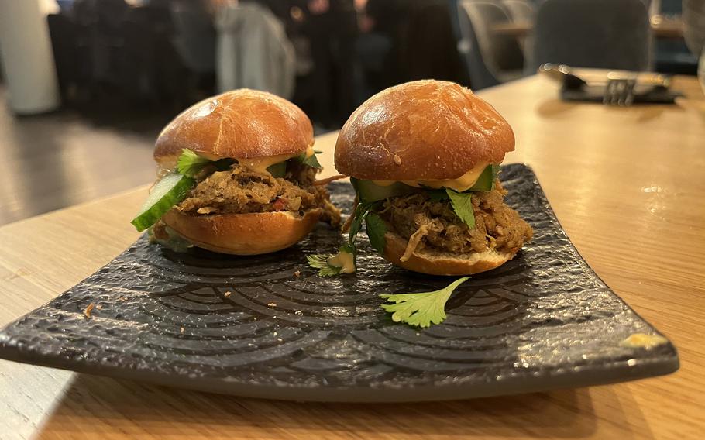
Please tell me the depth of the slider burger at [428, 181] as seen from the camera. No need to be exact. 35 centimetres
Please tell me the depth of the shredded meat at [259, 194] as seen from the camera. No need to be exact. 37 centimetres
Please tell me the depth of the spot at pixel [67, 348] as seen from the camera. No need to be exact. 29 centimetres
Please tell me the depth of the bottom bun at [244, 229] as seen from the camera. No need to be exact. 36 centimetres
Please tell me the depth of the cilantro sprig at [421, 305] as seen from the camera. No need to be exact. 31 centimetres
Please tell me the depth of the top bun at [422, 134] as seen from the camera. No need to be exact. 34 centimetres
